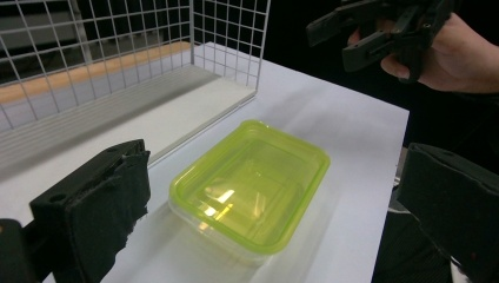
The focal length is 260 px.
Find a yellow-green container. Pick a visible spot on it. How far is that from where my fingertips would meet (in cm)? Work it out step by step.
Where the fingertips would meet: pixel (271, 158), depth ≈ 11.4 cm
Yellow-green container: pixel (241, 193), depth ≈ 28.6 cm
Forward = object depth − fingertip depth = 28.6 − 11.4 = 17.2 cm
Right of the fingertips ≈ -1.8 cm
Down from the fingertips ≈ 5.1 cm
Distance = √(forward² + right² + down²) = √(17.2² + (-1.8)² + 5.1²) = 18.0 cm
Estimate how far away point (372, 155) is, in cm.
37.7
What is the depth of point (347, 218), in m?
0.278
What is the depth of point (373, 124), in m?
0.447
